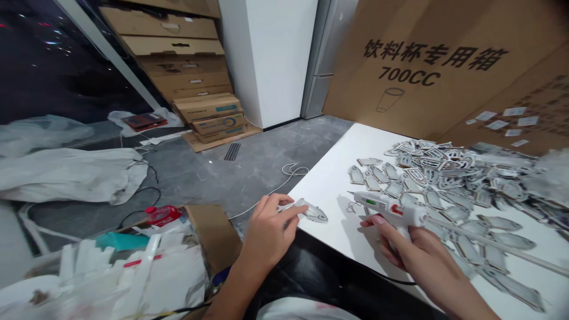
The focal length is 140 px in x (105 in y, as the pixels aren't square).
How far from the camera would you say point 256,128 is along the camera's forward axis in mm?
1703

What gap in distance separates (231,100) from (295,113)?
0.842 m

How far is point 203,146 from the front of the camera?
4.765 feet

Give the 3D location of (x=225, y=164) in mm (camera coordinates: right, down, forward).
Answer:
(-574, 70, 1284)

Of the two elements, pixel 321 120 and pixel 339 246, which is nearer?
pixel 339 246

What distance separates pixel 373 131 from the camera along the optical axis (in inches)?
23.40

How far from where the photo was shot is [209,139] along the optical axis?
143.6 centimetres

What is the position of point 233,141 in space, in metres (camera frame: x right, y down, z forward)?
(-0.599, -0.235, 1.532)

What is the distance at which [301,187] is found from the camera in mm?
358

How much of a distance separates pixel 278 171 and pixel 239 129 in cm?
75.9

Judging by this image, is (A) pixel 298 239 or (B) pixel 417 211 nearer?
(B) pixel 417 211

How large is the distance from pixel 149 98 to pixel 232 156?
1054 millimetres

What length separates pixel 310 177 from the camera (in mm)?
382

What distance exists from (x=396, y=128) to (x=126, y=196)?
170.4cm

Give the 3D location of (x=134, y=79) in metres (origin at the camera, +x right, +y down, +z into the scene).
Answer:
(-1.257, -0.845, 1.158)

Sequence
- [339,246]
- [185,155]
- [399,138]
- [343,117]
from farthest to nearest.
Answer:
[185,155] → [343,117] → [399,138] → [339,246]

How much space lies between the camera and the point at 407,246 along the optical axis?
0.624 feet

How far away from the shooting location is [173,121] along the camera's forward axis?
138.8cm

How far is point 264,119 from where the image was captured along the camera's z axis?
160.2 cm

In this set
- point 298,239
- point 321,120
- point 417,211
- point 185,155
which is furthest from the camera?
point 321,120

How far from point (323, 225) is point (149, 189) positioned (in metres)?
1.354

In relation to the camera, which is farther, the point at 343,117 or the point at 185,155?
the point at 185,155

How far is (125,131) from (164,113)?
37.5 centimetres
